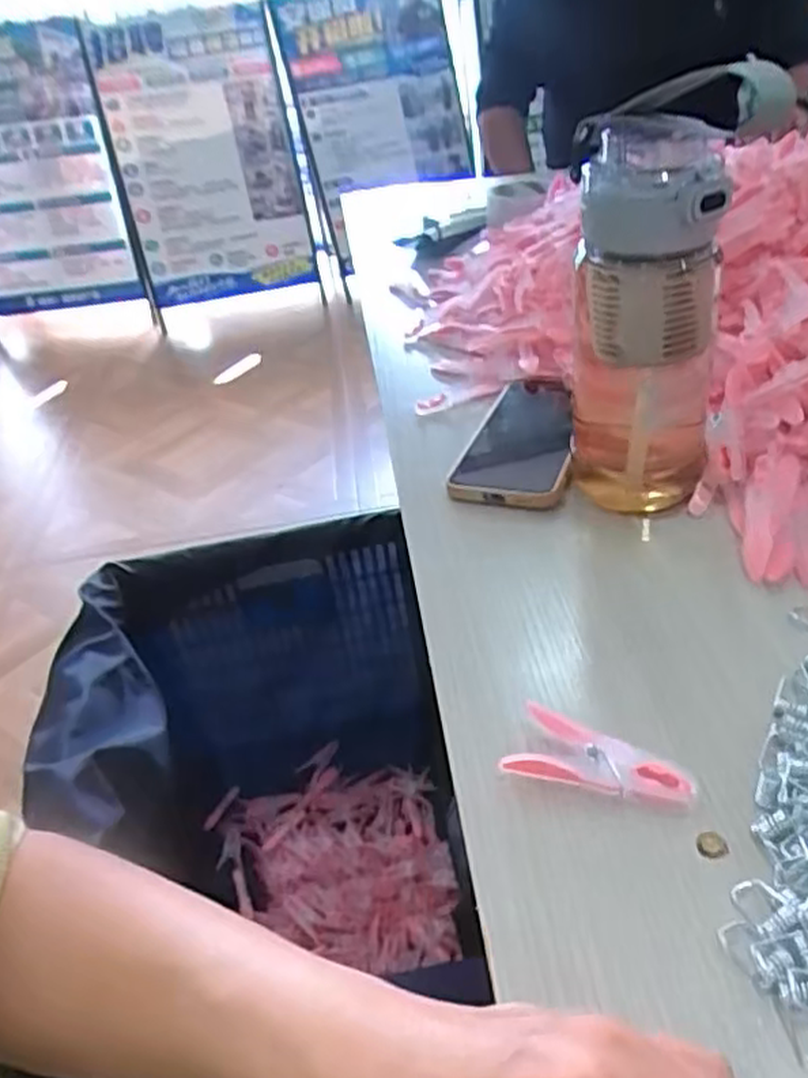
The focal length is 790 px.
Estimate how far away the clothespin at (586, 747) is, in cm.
34.5
